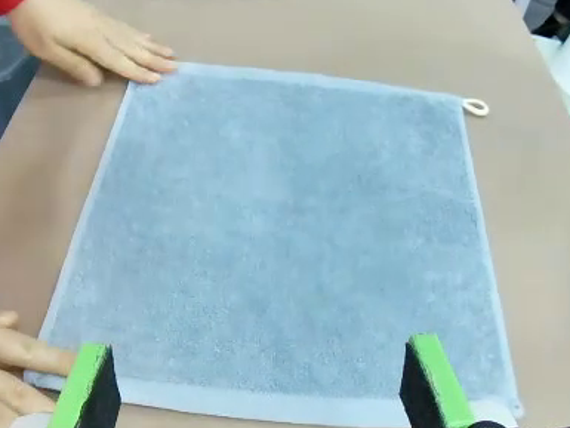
### Please report the distance between the lens and the spot at (424,144). [cm] Just the number.
50.0

### Tell me how far into the scene the spot at (470,55) sits, measured from the camera. [cm] Just the number.
60.7

### So how far away from us is the spot at (188,285) in this picture, in cm? Just the number.
38.4

